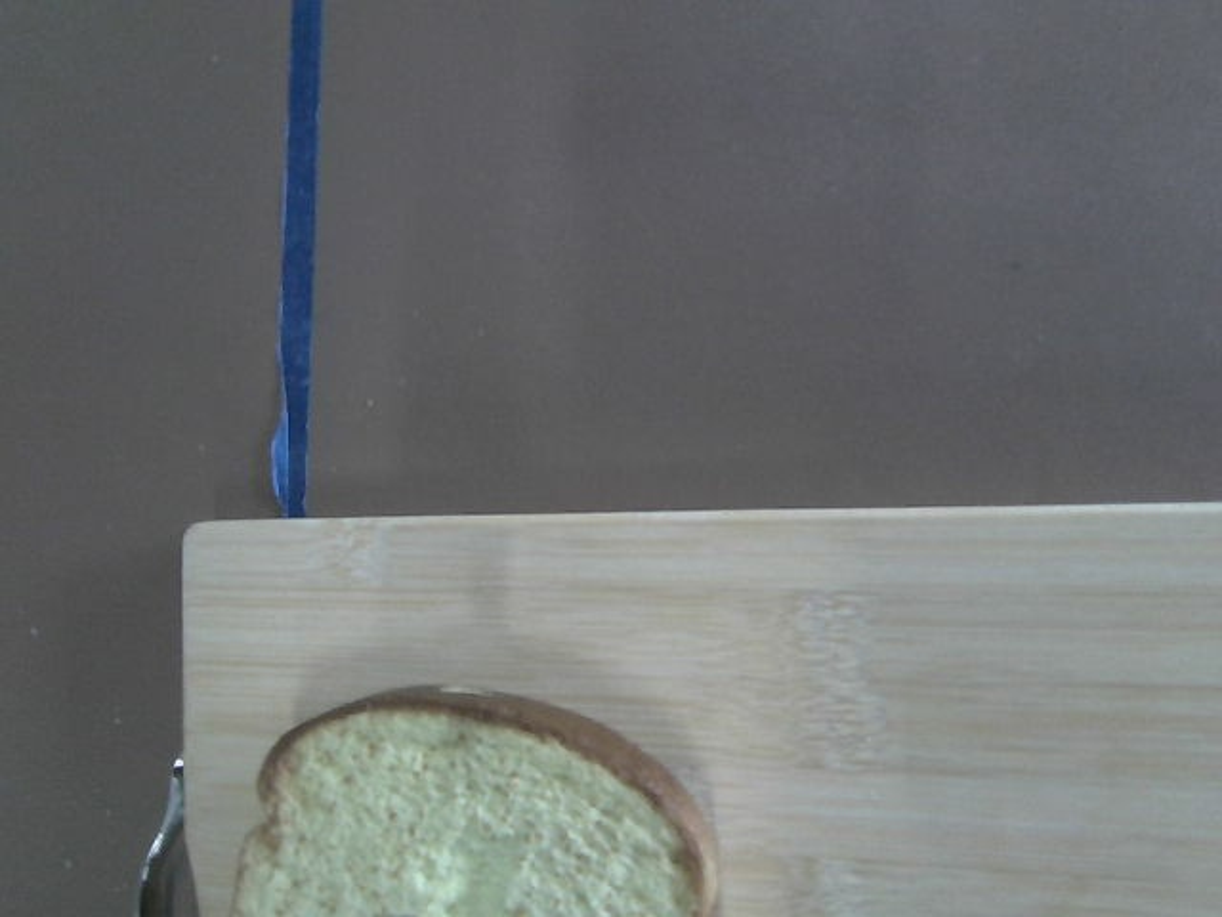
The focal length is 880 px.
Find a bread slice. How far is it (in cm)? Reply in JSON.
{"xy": [417, 801], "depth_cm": 19.2}
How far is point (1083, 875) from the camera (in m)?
0.181
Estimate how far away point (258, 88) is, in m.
0.252
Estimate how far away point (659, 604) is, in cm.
20.2
